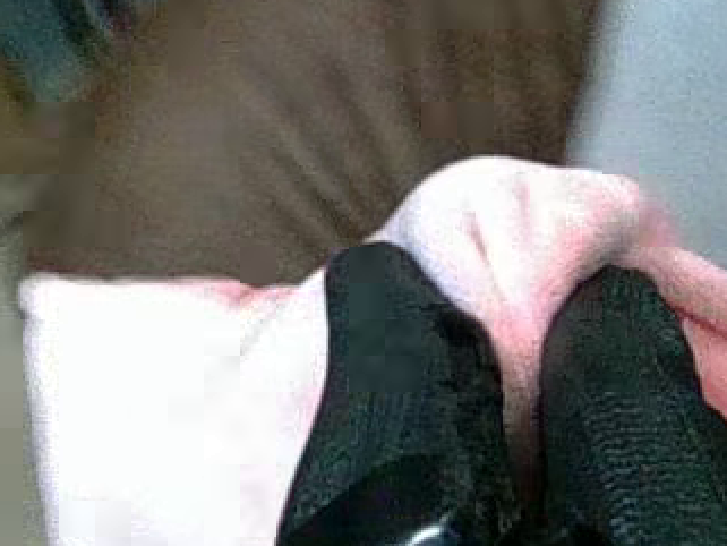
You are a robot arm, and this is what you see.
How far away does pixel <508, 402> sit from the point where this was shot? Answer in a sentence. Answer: The camera is 0.075 m from pixel <508, 402>.
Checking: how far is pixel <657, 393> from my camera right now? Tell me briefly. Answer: 0.067 m from the camera.
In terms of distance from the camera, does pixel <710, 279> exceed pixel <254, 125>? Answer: No
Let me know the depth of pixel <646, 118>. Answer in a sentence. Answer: Its depth is about 0.554 m.
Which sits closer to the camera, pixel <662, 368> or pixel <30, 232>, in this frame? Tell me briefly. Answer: Pixel <662, 368>, I think.
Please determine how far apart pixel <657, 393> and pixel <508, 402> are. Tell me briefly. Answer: Roughly 0.013 m in a straight line.
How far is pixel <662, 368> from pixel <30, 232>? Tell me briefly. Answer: Close to 0.664 m.
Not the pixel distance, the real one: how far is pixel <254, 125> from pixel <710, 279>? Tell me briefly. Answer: Looks like 0.617 m.
